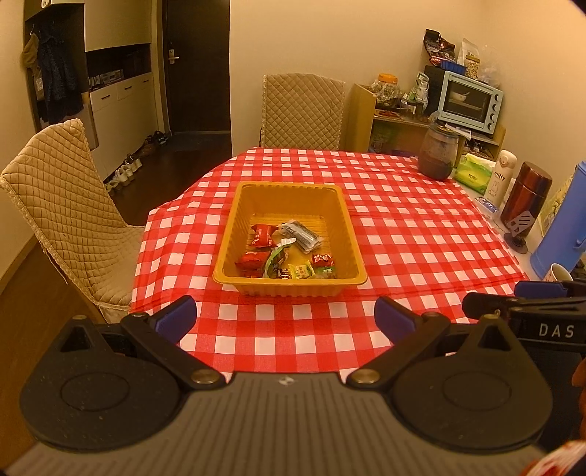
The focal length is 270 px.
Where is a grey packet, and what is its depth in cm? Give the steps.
Pixel: (302, 234)
Endpoints: (284, 222), (317, 248)
Apparent span = √((317 − 284)² + (248 − 222)²) = 42 px
Actual span ≈ 8.2 cm
Distance = focal length × actual span ÷ apparent span = 270 × 8.2 ÷ 42 = 52.7 cm
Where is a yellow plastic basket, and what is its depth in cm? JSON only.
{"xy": [227, 234], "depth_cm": 43.1}
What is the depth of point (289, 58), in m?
1.345
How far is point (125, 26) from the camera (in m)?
1.738
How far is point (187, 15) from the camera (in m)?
2.275
